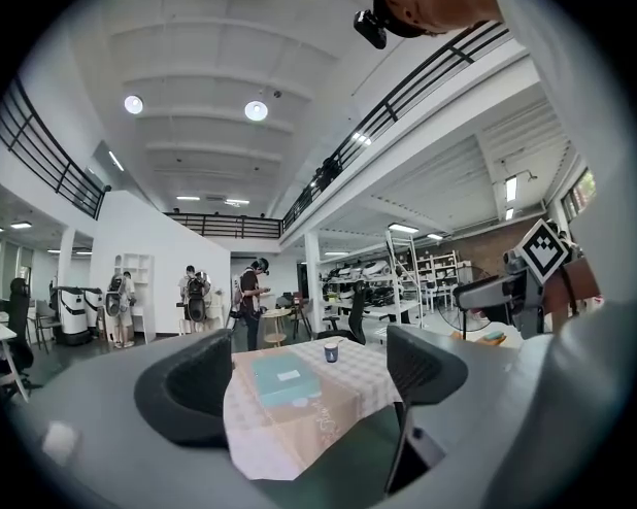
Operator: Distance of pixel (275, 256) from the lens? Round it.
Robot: around 6.6 m
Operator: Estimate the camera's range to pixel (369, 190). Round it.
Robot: around 2.1 m
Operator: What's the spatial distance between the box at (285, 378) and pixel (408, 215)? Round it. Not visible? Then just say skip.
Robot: around 3.9 m
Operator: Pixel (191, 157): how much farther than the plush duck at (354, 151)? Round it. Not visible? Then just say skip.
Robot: skip
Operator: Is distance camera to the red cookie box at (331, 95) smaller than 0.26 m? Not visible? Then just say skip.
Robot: skip
